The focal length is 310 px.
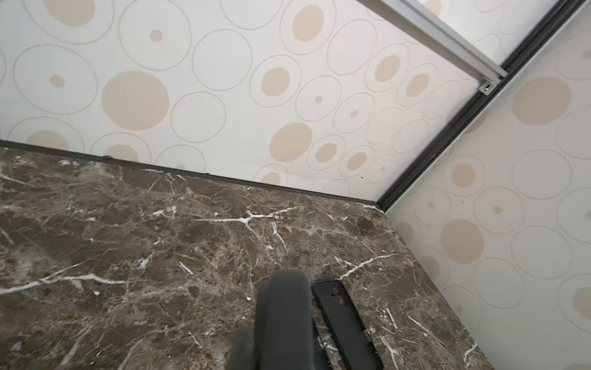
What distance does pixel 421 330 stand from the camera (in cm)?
65.7

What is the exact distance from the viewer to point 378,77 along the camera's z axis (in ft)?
2.21

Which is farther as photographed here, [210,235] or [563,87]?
[563,87]

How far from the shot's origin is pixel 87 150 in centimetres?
50.6

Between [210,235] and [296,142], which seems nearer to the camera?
[210,235]

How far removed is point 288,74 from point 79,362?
500 mm

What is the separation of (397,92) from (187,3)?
1.610ft

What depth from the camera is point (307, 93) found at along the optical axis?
63.1cm

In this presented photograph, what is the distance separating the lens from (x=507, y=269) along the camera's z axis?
2.528 feet

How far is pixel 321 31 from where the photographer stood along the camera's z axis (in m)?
0.55

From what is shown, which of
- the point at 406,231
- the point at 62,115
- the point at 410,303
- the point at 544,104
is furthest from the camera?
the point at 406,231

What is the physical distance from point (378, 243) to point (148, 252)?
1.829ft

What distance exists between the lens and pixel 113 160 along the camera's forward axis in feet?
1.70

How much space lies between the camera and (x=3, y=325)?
0.29m

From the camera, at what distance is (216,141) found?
616 mm

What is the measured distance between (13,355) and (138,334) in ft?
0.38

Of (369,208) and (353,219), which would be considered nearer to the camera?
(353,219)

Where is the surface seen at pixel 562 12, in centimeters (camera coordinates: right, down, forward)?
(57.8, -35.4, 71.8)

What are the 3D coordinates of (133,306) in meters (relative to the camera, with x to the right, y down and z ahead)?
(-0.200, 0.138, 0.371)

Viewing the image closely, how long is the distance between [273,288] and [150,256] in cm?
40.6

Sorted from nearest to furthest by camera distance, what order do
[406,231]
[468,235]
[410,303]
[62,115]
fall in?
[62,115] → [410,303] → [468,235] → [406,231]

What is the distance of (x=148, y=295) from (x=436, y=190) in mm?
786

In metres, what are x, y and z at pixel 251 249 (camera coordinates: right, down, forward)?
(-0.079, 0.104, 0.546)
